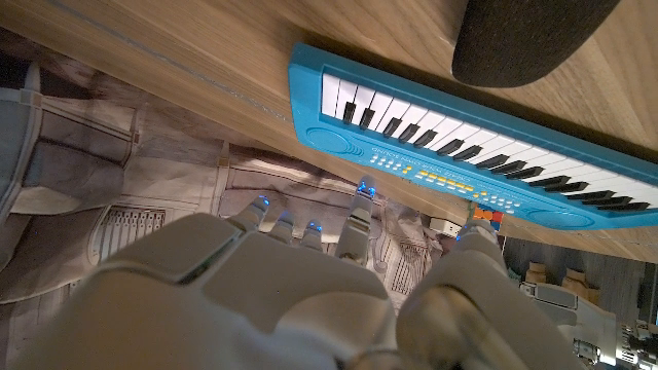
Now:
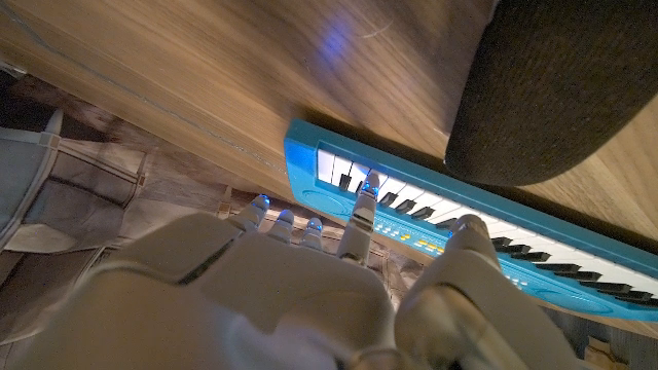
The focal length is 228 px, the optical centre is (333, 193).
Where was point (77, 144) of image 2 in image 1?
[61, 102]
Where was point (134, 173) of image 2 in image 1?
[127, 130]
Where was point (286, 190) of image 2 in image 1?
[284, 141]
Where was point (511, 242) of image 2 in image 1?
[508, 159]
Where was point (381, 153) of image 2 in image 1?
[386, 75]
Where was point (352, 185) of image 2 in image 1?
[356, 114]
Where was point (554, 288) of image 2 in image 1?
[544, 206]
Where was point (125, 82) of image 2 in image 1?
[105, 20]
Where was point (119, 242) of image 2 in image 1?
[124, 199]
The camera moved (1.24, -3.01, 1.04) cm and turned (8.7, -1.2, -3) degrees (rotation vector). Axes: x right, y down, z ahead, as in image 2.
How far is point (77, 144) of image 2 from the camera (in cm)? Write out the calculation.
Match in image 1: (61, 102)
Lens distortion: small, but non-square pixels can throw off triangulation
Estimated depth ≈ 49.7 cm
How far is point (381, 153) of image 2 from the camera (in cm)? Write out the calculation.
Match in image 1: (386, 75)
Lens distortion: small, but non-square pixels can throw off triangulation
Estimated depth ≈ 19.7 cm
